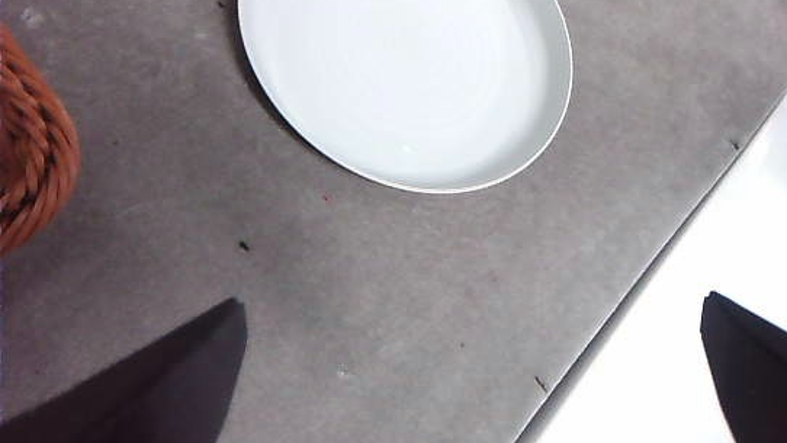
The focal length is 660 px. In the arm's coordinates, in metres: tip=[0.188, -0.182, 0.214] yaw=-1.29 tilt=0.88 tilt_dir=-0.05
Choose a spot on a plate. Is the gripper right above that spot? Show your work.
Plate: pixel (404, 31)
Where the gripper would land: (319, 410)
Gap right in the image ≈ 0.025 m
Gap up in the image ≈ 0.195 m
Image right, in the arm's axes = (cos(yaw), sin(yaw)) = (cos(-1.29), sin(-1.29)) = (0.277, -0.961)
Image up, in the arm's axes = (-sin(yaw), cos(yaw)) = (0.961, 0.277)
Move = gap right × image right + gap up × image up = 0.025 × (0.277, -0.961) + 0.195 × (0.961, 0.277) = (0.194, 0.030) m
Goal = tip + move = (0.188, -0.182) + (0.194, 0.030) = (0.382, -0.152) m
Length of the move = √(0.194² + 0.030²) = 0.196 m
Lined up (within 0.02 m)? 0.196 ≥ 0.02, so no
